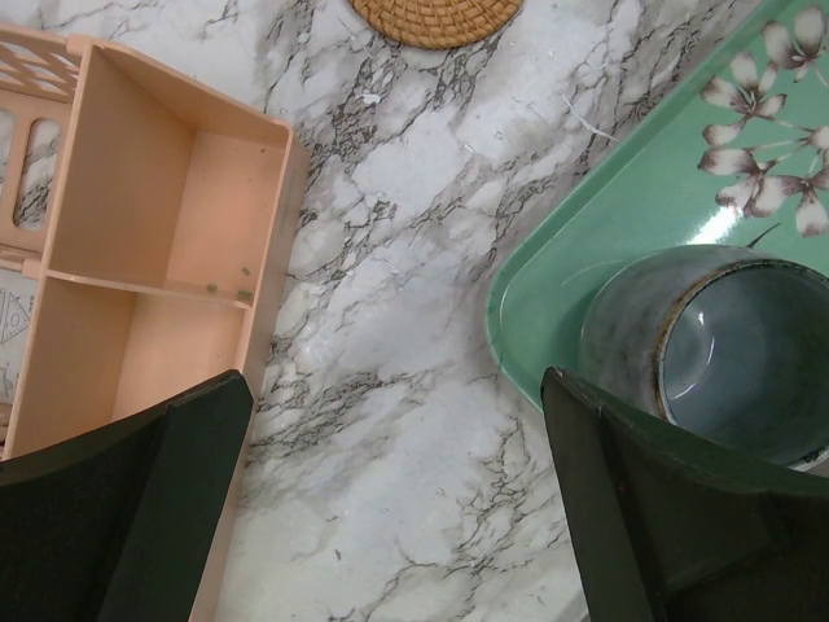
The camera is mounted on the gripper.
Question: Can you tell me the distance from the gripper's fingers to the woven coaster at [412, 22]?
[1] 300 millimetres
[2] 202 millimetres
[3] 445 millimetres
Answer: 2

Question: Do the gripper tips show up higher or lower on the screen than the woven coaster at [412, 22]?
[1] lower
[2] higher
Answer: 1

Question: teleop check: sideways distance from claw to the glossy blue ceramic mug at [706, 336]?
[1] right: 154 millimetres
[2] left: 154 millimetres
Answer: 1

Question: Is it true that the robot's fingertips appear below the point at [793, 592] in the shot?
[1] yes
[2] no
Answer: 2

